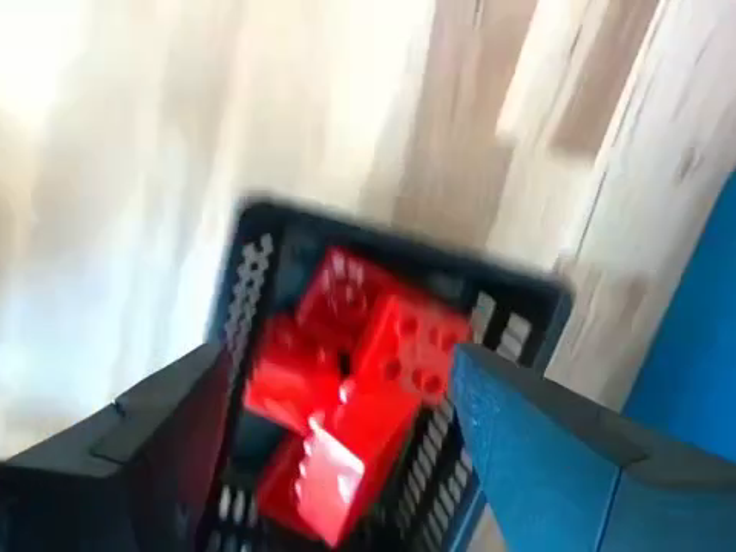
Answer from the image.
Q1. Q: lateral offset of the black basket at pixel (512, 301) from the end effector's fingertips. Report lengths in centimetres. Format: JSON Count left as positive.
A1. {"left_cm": -6.7}

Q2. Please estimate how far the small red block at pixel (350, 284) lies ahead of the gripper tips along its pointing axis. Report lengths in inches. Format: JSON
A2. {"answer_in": 3.5}

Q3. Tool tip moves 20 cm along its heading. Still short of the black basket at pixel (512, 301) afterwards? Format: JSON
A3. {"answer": false}

